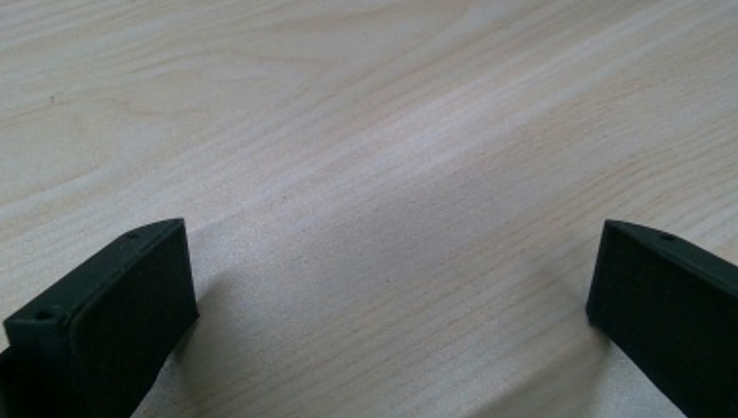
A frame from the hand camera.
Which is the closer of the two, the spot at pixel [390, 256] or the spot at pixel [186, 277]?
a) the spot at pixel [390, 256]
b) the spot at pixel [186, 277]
b
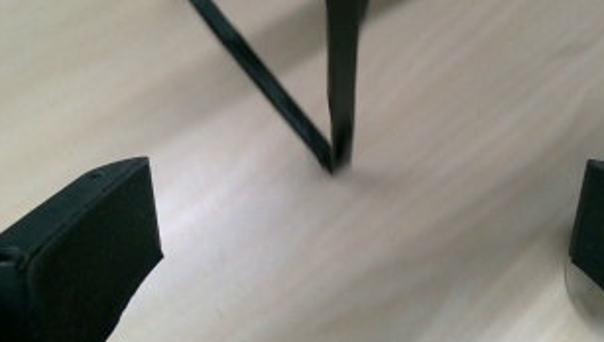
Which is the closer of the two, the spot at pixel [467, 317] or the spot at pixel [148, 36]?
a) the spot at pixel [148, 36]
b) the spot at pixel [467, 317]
b
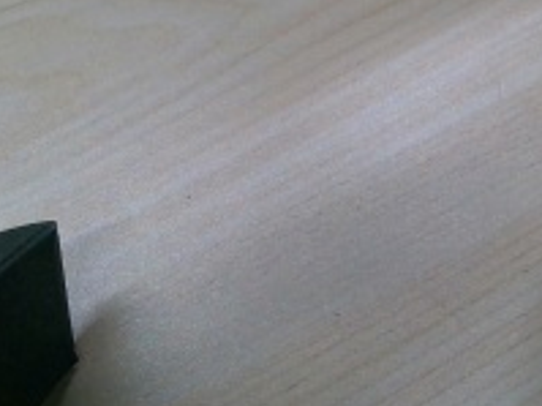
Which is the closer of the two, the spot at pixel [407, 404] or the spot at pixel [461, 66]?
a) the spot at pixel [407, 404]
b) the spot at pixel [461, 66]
a
